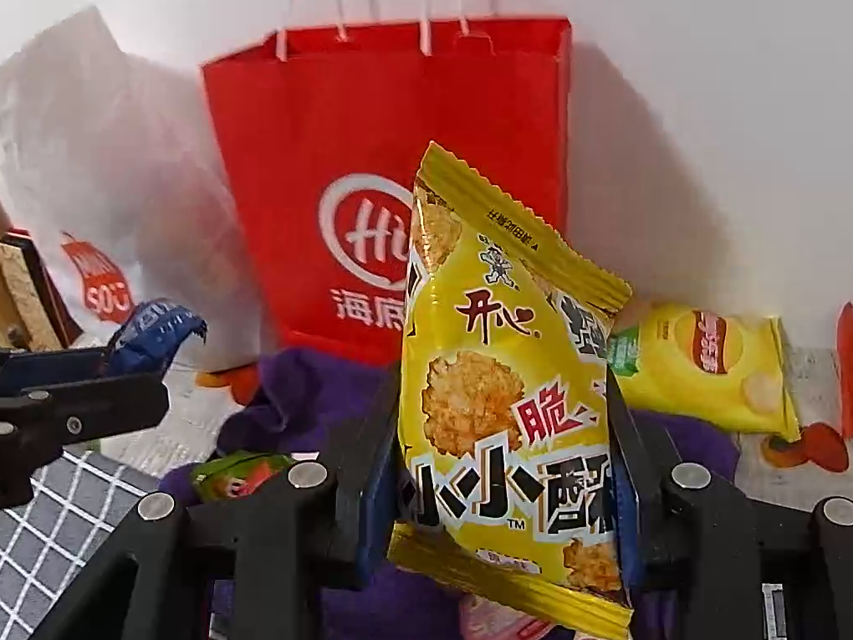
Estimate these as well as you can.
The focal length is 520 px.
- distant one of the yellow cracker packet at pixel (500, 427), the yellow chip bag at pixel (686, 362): The yellow chip bag.
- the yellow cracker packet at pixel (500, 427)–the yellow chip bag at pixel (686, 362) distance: 32.2 cm.
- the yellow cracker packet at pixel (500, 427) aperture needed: 3.7 cm.
